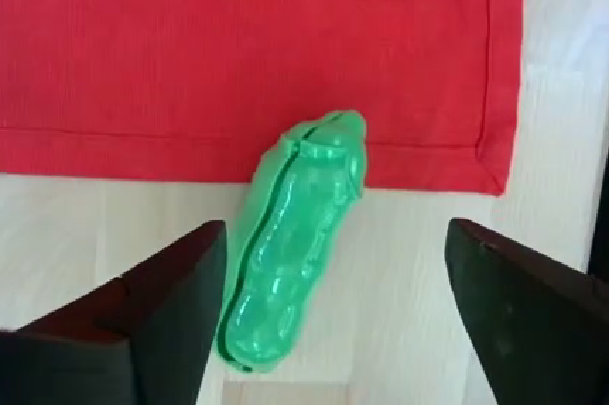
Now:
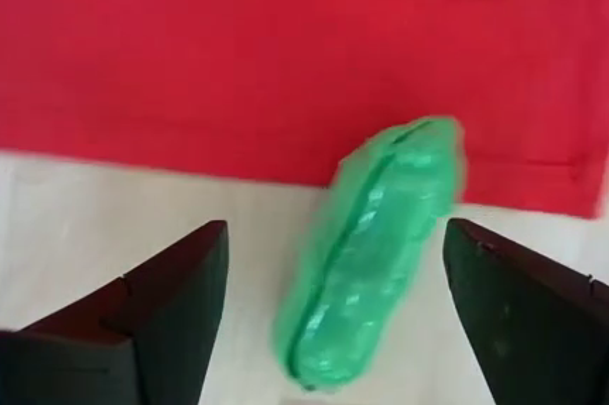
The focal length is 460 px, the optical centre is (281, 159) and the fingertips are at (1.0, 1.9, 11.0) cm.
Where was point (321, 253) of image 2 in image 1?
[243, 244]
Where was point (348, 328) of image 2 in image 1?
[273, 311]
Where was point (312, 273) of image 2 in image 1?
[237, 262]
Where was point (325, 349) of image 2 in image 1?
[254, 332]
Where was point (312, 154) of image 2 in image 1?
[231, 153]
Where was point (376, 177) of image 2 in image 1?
[285, 171]
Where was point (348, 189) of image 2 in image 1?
[264, 184]
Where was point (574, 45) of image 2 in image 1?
[473, 36]
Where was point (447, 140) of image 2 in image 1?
[354, 132]
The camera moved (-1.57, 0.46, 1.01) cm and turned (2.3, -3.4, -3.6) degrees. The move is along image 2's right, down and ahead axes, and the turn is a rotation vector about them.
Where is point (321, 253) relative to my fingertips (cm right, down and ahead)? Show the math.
In image 1: (243, 244)
Lens distortion: small
With the camera's turn undone = (243, 244) rotated by (-2.3, 3.4, 3.6) degrees = (264, 261)
Disparity in x = 264 - 321 = -57 px
Pixels from centre = 264 - 281 = -17 px
Depth = (focal length * move right - pixels from centre * move ahead) / disparity = (460 * (-1.57) - (-17) * 1.01) / (-57) = (-722.2 - (-17.17)) / (-57) = -705.03 / (-57) = 12.4 cm
Right of the camera = (x - centre x) * depth / focal length = (321 - 281) * 12.4 / 460 = 1.1 cm
Down from the camera = (y - centre y) * depth / focal length = (253 - 159) * 12.4 / 460 = 2.5 cm
From the fingertips = (right, down, depth) - fingertips = (1.1, 2.5, 12.4) - (1.0, 1.9, 11.0) = (0.1, 0.6, 1.4) cm
Between the fingers? maybe
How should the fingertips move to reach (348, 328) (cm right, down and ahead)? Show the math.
In image 1: (273, 311)
Lens distortion: small
With the camera's turn undone = (273, 311) rotated by (-2.3, 3.4, 3.6) degrees = (290, 332)
Disparity in x = 290 - 348 = -58 px
Pixels from centre = 290 - 281 = 9 px
Depth = (focal length * move right - pixels from centre * move ahead) / disparity = (460 * (-1.57) - 9 * 1.01) / (-58) = (-722.2 - 9.09) / (-58) = -731.29 / (-58) = 12.6 cm
Right of the camera = (x - centre x) * depth / focal length = (348 - 281) * 12.6 / 460 = 1.8 cm
Down from the camera = (y - centre y) * depth / focal length = (328 - 159) * 12.6 / 460 = 4.6 cm
From the fingertips = (right, down, depth) - fingertips = (1.8, 4.6, 12.6) - (1.0, 1.9, 11.0) = (0.8, 2.7, 1.6) cm
Between the fingers? no
